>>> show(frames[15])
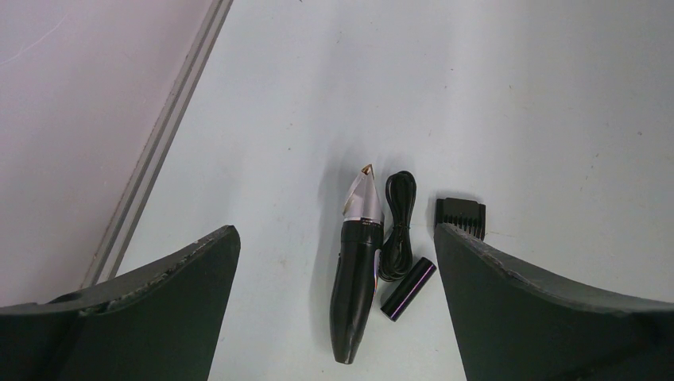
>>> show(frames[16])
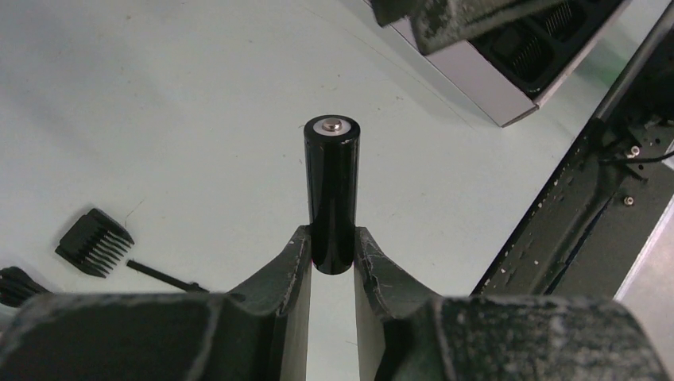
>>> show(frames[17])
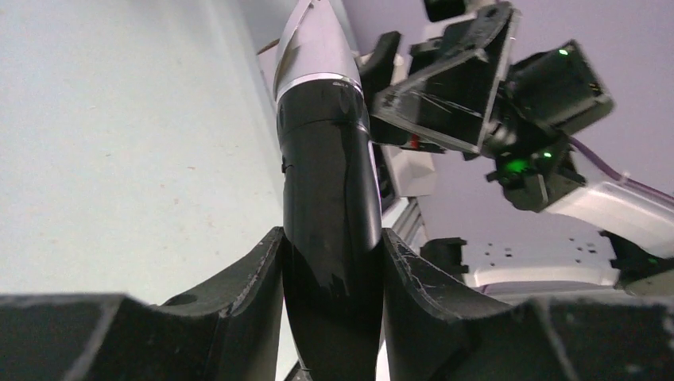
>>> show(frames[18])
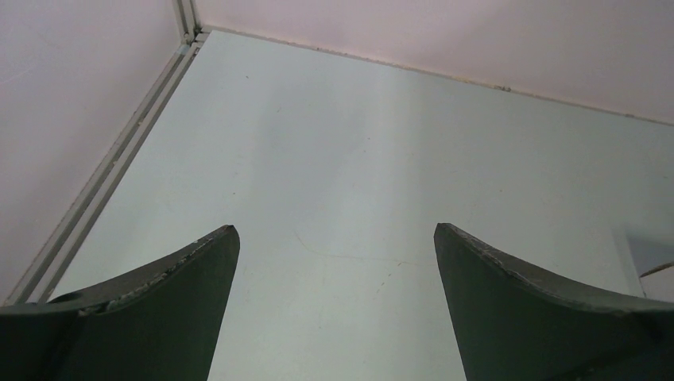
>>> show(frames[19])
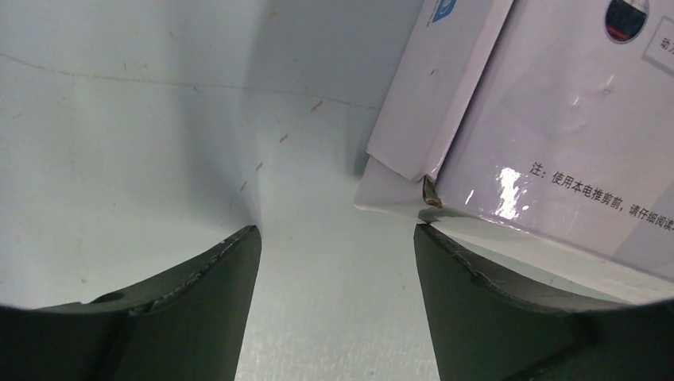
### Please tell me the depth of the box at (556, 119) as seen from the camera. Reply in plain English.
The camera is 10.4 centimetres from the box at (556, 119).

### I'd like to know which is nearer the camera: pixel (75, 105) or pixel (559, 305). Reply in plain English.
Pixel (559, 305) is in front.

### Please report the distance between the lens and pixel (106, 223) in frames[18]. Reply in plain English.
39.8 centimetres.

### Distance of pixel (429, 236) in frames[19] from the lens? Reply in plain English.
Roughly 12.6 centimetres.

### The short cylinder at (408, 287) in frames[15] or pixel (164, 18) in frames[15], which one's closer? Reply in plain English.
The short cylinder at (408, 287) in frames[15] is closer to the camera.

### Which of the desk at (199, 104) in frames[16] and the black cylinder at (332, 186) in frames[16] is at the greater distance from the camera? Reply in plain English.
Probably the desk.

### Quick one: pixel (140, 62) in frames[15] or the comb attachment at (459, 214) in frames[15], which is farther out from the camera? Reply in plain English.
Pixel (140, 62) in frames[15] is more distant.

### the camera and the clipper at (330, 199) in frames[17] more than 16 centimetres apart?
No

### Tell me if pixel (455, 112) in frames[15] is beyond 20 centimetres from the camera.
Yes

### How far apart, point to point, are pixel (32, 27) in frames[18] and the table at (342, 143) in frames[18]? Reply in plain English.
I'd say 37.7 centimetres.

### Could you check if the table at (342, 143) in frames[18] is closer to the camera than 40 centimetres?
No

